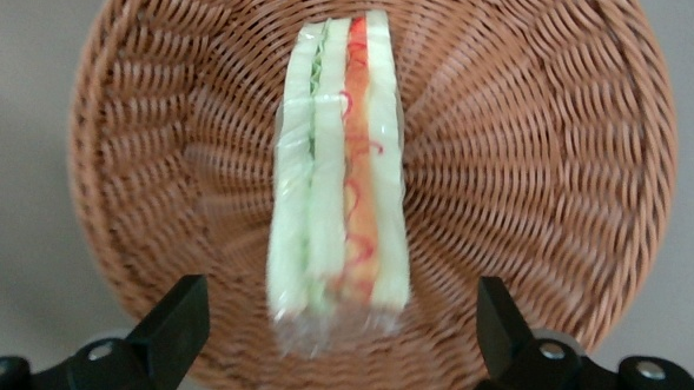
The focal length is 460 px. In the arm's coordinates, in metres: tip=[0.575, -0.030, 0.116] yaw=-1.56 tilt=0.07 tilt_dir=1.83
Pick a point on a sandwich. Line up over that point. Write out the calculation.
Sandwich: pixel (342, 190)
Going straight down, the gripper lands at: (346, 283)
Error right in the image ≈ -0.003 m
Error up in the image ≈ 0.031 m
Image right, in the arm's axes = (cos(yaw), sin(yaw)) = (cos(-1.56), sin(-1.56)) = (0.011, -1.000)
Image up, in the arm's axes = (-sin(yaw), cos(yaw)) = (1.000, 0.011)
Move = error right × image right + error up × image up = -0.003 × (0.011, -1.000) + 0.031 × (1.000, 0.011) = (0.031, 0.003) m
New position = tip + move = (0.575, -0.030) + (0.031, 0.003) = (0.606, -0.027) m
Length of the move = √(0.031² + 0.003²) = 0.031 m
Lined up to begin with (within 0.02 m)? 0.031 ≥ 0.02, so no
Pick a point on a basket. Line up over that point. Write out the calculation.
Basket: pixel (554, 119)
Going straight down, the gripper lands at: (346, 283)
Error right in the image ≈ 0.102 m
Error up in the image ≈ 0.043 m
Image right, in the arm's axes = (cos(yaw), sin(yaw)) = (cos(-1.56), sin(-1.56)) = (0.011, -1.000)
Image up, in the arm's axes = (-sin(yaw), cos(yaw)) = (1.000, 0.011)
Move = error right × image right + error up × image up = 0.102 × (0.011, -1.000) + 0.043 × (1.000, 0.011) = (0.044, -0.102) m
New position = tip + move = (0.575, -0.030) + (0.044, -0.102) = (0.619, -0.132) m
Length of the move = √(0.044² + (-0.102)²) = 0.111 m
Lined up to begin with (within 0.02 m)? 0.111 ≥ 0.02, so no
